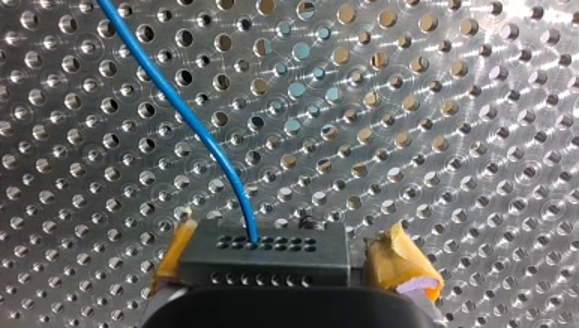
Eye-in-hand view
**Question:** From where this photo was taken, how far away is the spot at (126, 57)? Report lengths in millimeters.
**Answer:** 238 mm

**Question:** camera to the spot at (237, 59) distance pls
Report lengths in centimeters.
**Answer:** 23.6 cm

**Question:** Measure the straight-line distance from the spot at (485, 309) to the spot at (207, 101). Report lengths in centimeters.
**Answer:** 20.9 cm

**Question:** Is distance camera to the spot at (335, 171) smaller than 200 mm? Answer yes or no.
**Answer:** no

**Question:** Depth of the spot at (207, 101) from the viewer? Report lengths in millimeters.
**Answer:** 244 mm

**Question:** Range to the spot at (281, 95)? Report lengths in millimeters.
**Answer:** 241 mm

